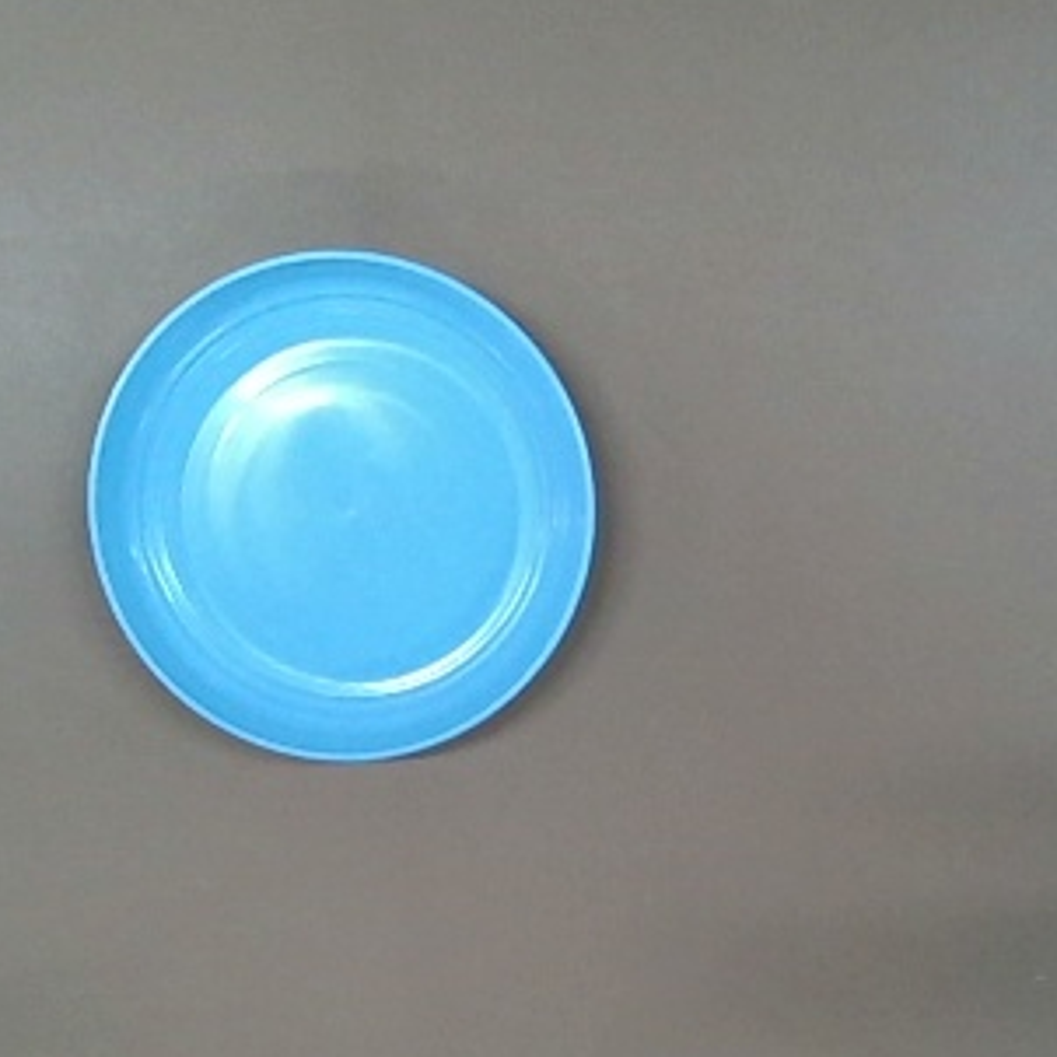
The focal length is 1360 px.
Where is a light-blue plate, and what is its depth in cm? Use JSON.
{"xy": [341, 474], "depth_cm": 54.6}
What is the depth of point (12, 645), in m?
0.565
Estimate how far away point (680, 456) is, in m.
0.550
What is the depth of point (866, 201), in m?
0.533
